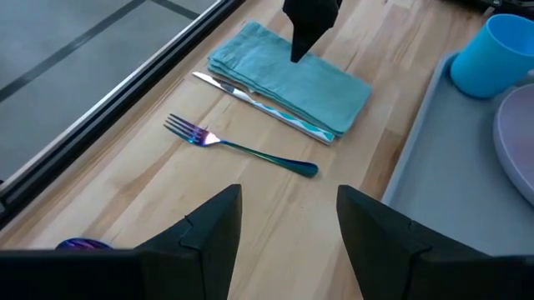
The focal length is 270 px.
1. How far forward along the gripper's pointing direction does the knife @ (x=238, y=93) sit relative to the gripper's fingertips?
~0.309 m.
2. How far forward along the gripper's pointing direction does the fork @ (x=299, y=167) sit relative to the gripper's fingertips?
~0.222 m.
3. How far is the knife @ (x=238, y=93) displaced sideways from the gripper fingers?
0.057 m left.
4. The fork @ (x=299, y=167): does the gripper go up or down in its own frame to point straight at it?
Down.
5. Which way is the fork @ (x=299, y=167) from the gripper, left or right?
Right.
